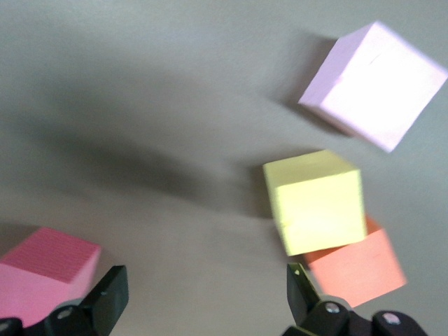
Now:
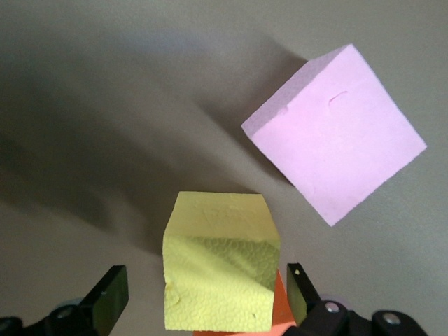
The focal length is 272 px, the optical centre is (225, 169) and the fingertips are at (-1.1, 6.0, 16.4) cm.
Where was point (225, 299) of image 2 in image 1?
[328, 223]
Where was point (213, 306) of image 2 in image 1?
[321, 230]
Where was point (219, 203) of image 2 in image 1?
[299, 162]
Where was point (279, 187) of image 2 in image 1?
[338, 141]
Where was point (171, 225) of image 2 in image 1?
[273, 182]
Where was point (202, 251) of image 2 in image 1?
[304, 191]
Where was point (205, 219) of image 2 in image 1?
[296, 173]
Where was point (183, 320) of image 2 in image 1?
[302, 245]
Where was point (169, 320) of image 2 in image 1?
[292, 247]
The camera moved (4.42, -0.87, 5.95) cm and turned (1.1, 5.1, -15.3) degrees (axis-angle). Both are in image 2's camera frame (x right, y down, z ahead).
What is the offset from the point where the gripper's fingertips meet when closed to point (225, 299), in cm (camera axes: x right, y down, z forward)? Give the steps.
Match in image 1: (328, 223)
Lens distortion: small
Corrected for the turn = (328, 223) rotated by (-1.1, -5.1, 15.3) degrees = (284, 248)
Disparity in x = 284 - 225 = 59 px
Pixels from centre = 284 - 225 = 59 px
Depth = (focal length * move right - pixels from centre * move ahead) / disparity = (272 * 4.42 - 59 * 5.95) / 59 = (1202.24 - 351.05) / 59 = 851.19 / 59 = 14.4 cm
Right of the camera = (x - centre x) * depth / focal length = (225 - 225) * 14.4 / 272 = 0.0 cm
Down from the camera = (y - centre y) * depth / focal length = (299 - 169) * 14.4 / 272 = 6.9 cm
Offset = (right, down, depth) - fingertips = (0.0, 6.9, 14.4) - (-1.1, 6.0, 16.4) = (1.1, 0.9, -2.0) cm
Would the fingertips close on that exact spot? yes
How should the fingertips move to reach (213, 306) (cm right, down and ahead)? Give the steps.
Match in image 1: (321, 230)
Lens distortion: small
Corrected for the turn = (321, 230) rotated by (-1.1, -5.1, 15.3) degrees = (276, 254)
Disparity in x = 276 - 213 = 63 px
Pixels from centre = 276 - 225 = 51 px
Depth = (focal length * move right - pixels from centre * move ahead) / disparity = (272 * 4.42 - 51 * 5.95) / 63 = (1202.24 - 303.45) / 63 = 898.79 / 63 = 14.3 cm
Right of the camera: about -0.6 cm
Down from the camera: about 7.4 cm
Offset = (right, down, depth) - fingertips = (-0.6, 7.4, 14.3) - (-1.1, 6.0, 16.4) = (0.5, 1.4, -2.1) cm
Would the fingertips close on that exact spot? maybe
